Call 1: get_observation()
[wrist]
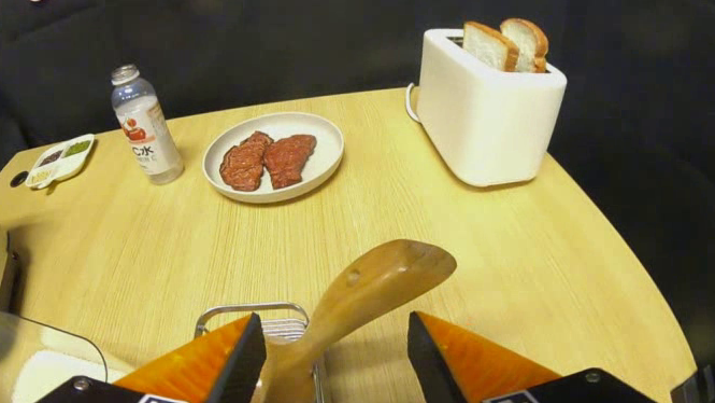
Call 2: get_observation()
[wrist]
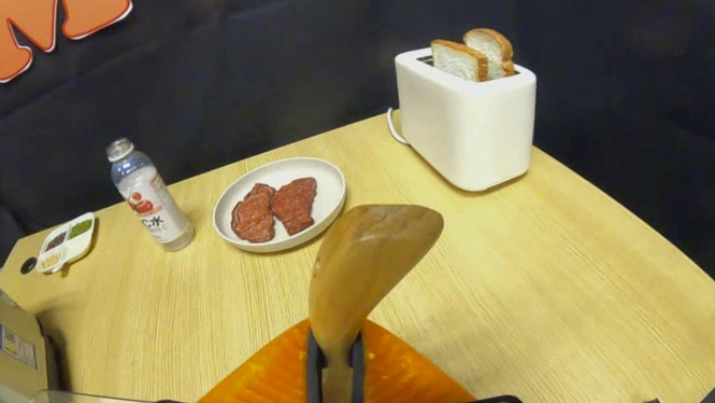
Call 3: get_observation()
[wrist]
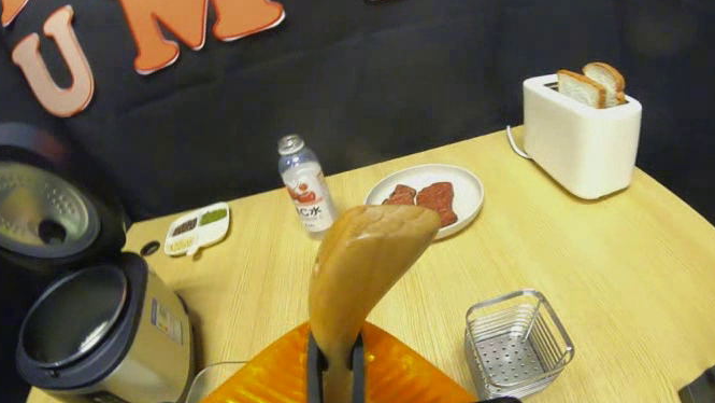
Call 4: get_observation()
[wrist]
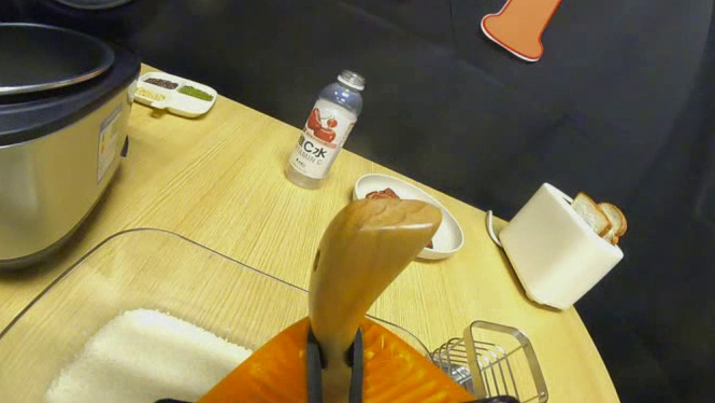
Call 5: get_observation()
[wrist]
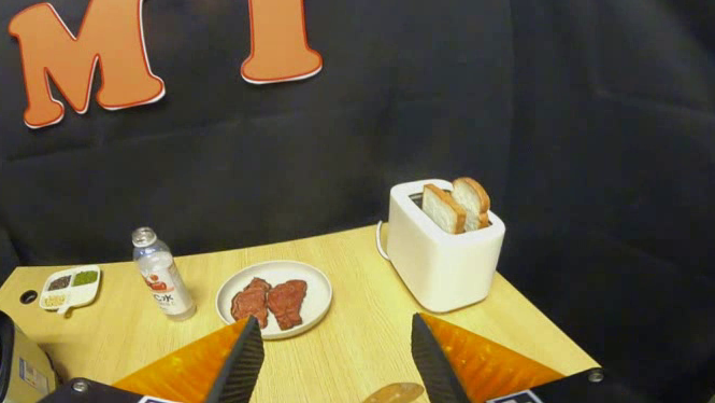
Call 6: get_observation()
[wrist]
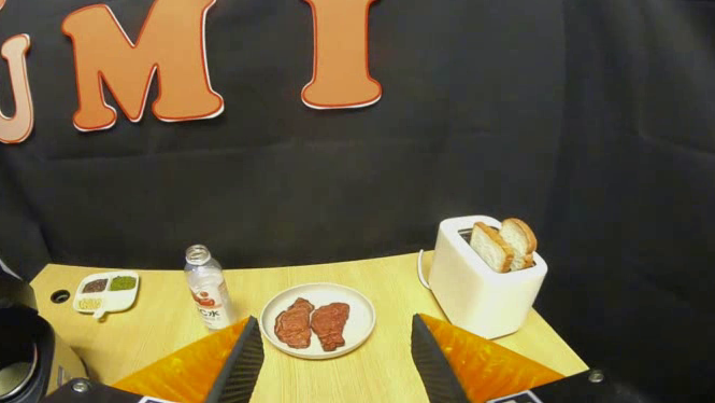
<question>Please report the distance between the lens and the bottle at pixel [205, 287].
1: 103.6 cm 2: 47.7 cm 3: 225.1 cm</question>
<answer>2</answer>
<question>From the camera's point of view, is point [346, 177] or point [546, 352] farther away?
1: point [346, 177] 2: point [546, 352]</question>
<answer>1</answer>
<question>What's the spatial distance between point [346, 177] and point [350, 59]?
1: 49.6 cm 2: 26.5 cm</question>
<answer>2</answer>
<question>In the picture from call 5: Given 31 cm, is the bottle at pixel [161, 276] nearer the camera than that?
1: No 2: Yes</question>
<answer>1</answer>
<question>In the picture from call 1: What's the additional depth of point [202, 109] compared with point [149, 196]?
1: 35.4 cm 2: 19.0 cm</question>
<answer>2</answer>
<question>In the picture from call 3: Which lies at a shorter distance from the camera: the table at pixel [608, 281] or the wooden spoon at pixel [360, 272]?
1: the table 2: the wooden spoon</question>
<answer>2</answer>
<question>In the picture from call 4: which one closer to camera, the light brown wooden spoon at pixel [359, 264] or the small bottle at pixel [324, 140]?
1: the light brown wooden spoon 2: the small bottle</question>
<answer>1</answer>
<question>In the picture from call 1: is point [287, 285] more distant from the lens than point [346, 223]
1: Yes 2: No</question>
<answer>2</answer>
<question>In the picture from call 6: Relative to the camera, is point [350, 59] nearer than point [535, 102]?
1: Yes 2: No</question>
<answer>1</answer>
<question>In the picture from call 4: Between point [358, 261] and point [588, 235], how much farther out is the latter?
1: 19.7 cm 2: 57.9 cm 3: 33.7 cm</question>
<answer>3</answer>
